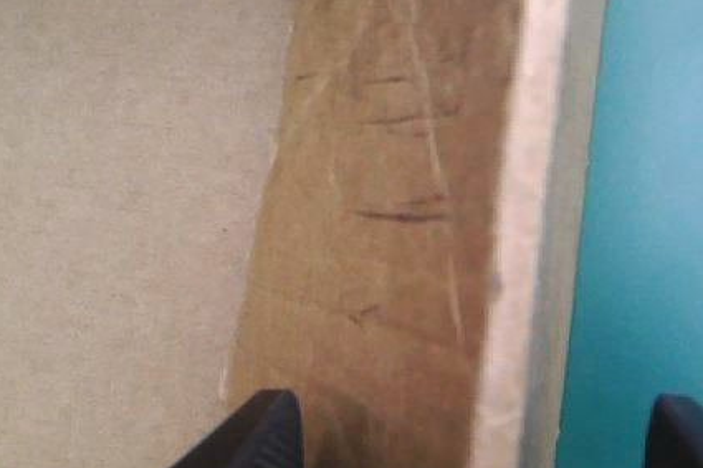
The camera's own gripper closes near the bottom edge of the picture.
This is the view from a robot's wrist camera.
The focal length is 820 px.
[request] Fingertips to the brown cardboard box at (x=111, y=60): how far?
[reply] 15 cm
